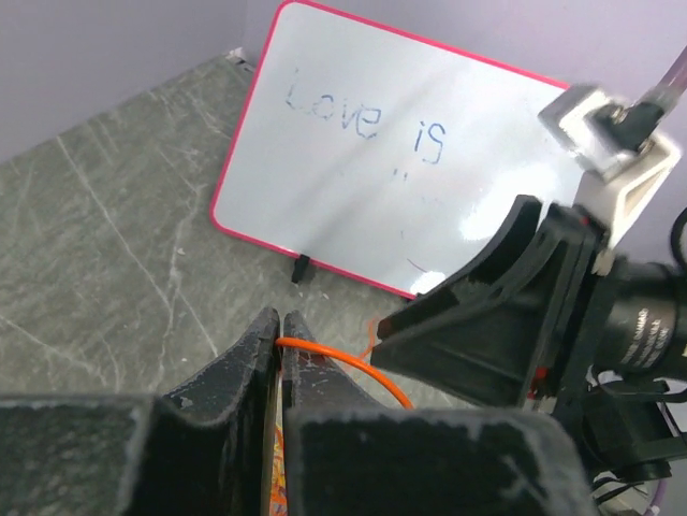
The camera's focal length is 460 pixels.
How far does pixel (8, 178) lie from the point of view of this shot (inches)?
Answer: 21
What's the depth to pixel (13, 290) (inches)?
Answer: 19
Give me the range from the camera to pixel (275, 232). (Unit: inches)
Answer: 23
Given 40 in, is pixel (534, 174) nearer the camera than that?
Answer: yes
